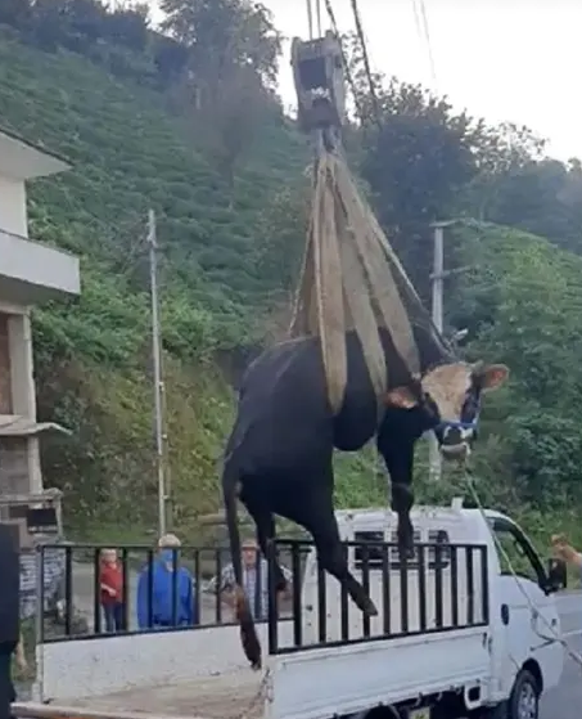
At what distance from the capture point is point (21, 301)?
25.7m

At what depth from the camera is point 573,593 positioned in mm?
25362

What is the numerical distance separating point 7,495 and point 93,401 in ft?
20.7

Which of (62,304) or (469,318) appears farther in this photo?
(62,304)

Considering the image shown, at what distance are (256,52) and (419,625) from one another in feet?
112

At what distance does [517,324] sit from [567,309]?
11.3 meters

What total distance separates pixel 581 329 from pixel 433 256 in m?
28.1

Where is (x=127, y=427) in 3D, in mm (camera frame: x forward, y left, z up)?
(29493, 3776, -1576)

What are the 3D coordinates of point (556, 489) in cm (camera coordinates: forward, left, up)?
(3080, -646, -315)

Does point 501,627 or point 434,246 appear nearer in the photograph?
point 501,627

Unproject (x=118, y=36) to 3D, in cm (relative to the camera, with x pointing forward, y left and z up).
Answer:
(7256, 969, 1814)

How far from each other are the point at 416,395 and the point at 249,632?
1408 mm

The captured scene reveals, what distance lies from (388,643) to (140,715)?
5.29 ft

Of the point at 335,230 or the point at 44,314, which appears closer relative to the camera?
the point at 335,230

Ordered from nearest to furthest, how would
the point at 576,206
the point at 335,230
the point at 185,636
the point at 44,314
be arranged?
the point at 335,230, the point at 185,636, the point at 44,314, the point at 576,206

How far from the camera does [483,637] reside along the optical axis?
364 inches

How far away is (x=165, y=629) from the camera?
875cm

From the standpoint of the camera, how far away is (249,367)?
4.46 meters

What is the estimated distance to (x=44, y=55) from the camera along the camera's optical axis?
66884 mm

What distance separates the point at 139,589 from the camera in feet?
30.9

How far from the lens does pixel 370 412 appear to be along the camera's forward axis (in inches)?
163

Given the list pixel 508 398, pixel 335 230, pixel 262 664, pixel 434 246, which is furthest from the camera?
pixel 508 398

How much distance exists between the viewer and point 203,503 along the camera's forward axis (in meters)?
26.5
